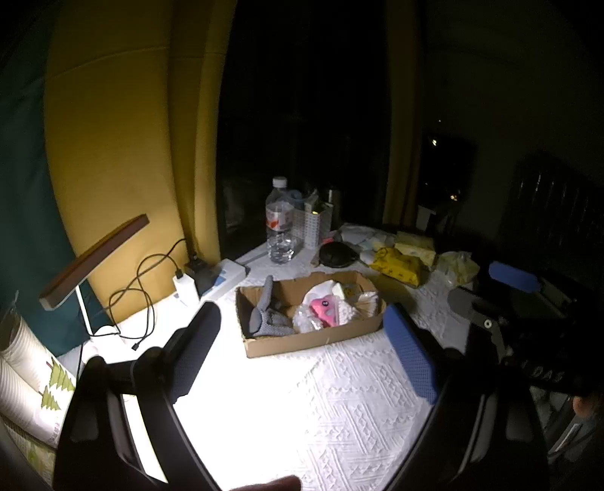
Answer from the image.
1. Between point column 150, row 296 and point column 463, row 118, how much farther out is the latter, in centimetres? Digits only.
105.4
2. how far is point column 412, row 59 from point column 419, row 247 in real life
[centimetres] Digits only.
78.6
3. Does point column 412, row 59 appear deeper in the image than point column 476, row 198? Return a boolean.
False
